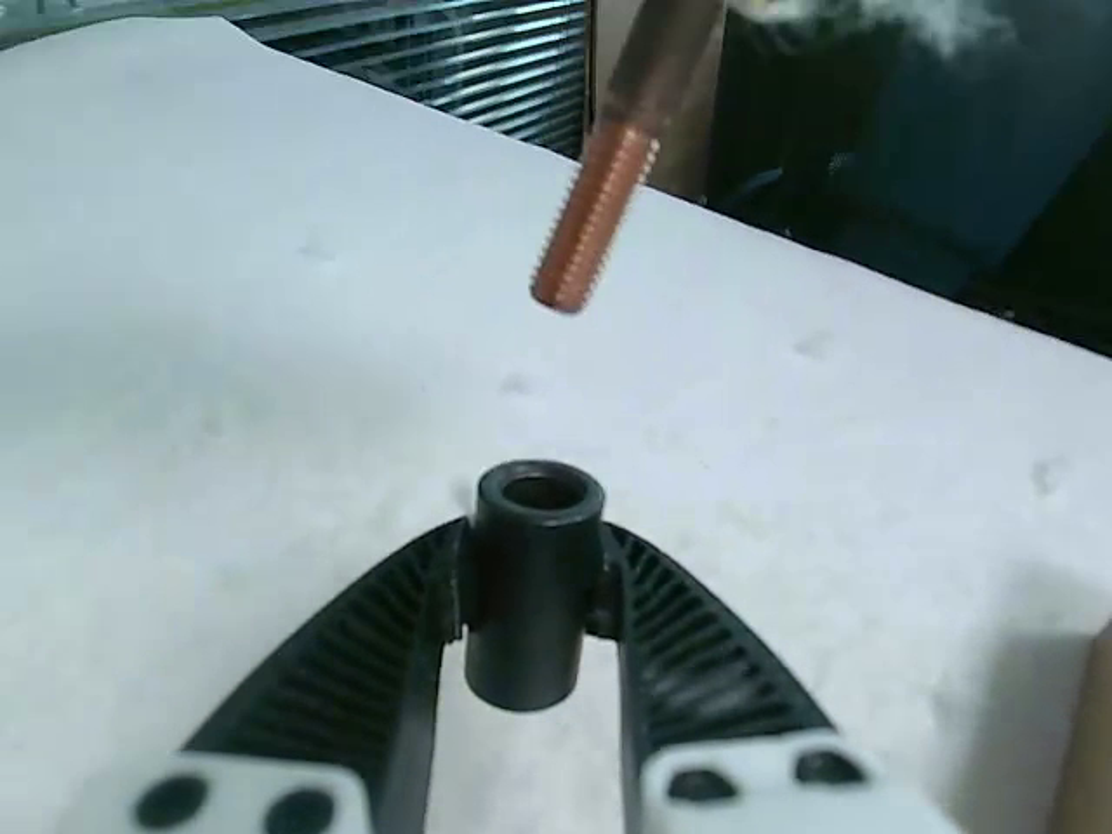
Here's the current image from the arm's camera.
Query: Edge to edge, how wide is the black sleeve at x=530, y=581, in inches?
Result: 1
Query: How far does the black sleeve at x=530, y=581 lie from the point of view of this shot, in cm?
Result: 12
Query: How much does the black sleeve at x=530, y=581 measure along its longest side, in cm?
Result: 4
